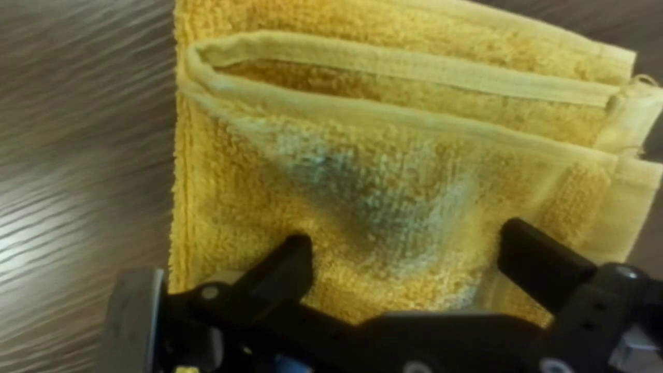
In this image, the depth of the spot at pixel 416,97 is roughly 0.128 m.
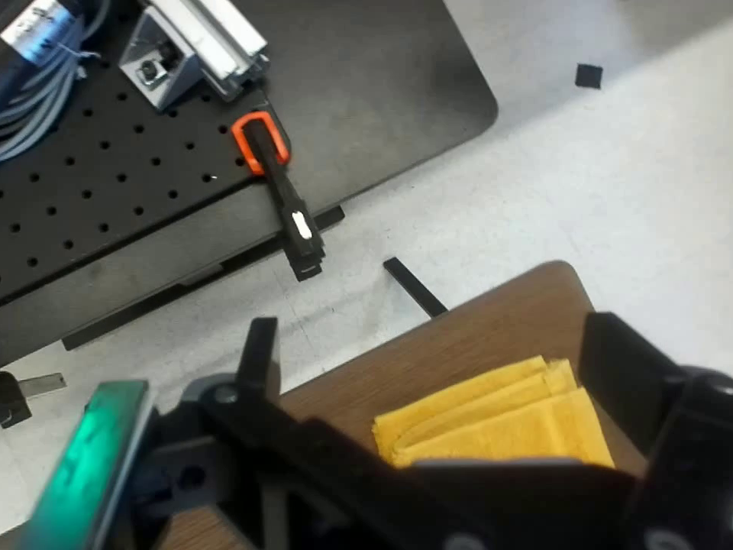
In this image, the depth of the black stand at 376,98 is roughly 0.413 m.
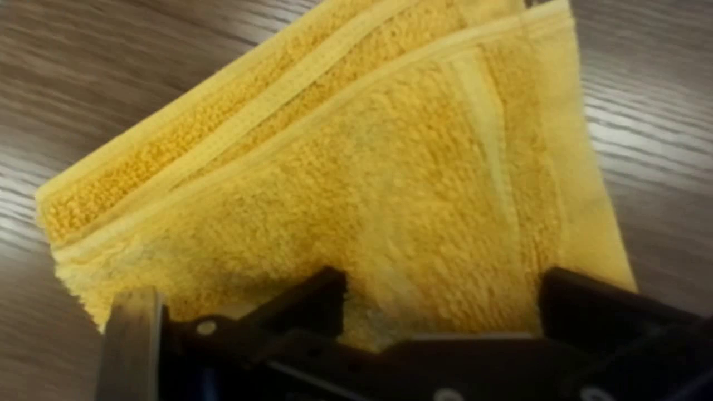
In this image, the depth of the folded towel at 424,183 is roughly 0.130 m.
